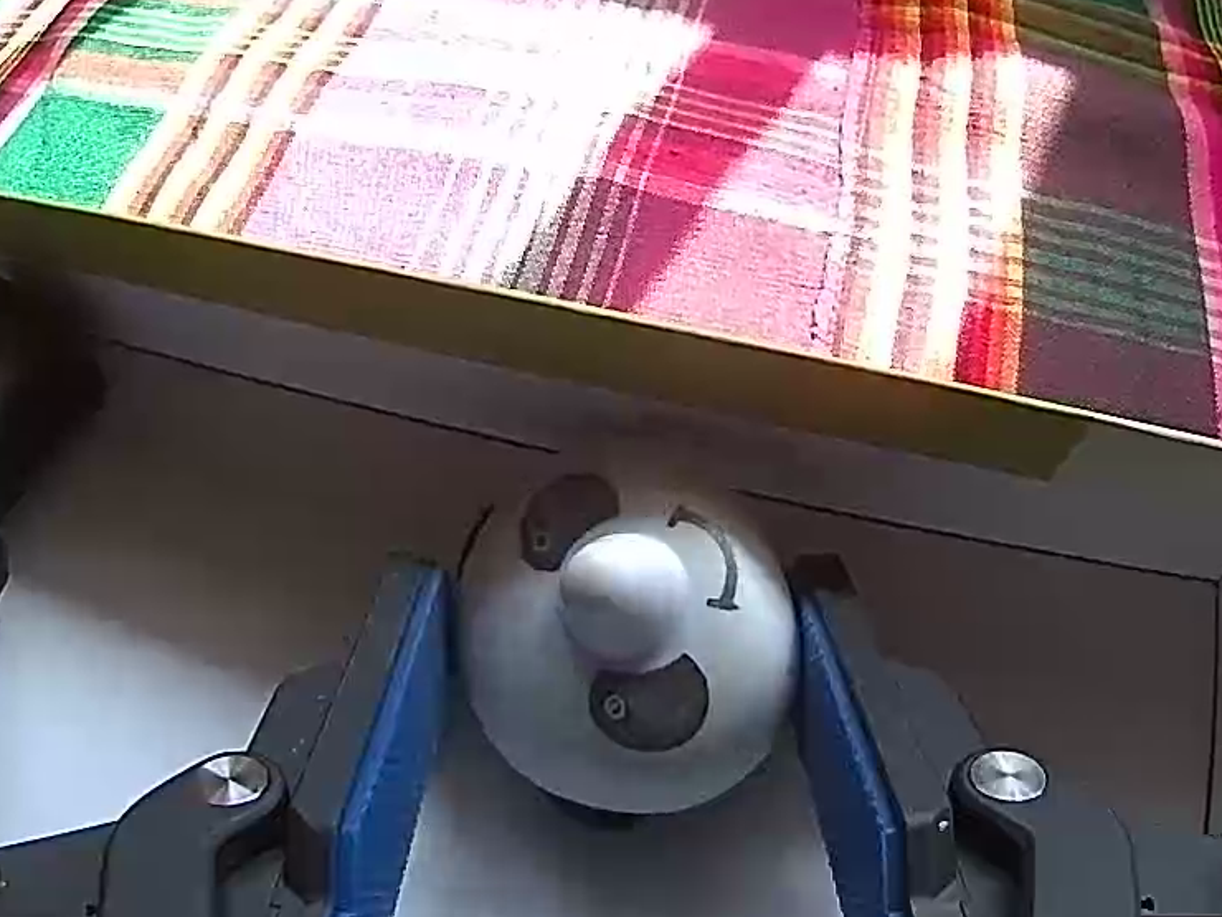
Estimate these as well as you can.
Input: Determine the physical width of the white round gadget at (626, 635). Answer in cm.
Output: 3.8 cm
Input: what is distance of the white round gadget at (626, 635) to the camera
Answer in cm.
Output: It's roughly 10.2 cm from the lens.
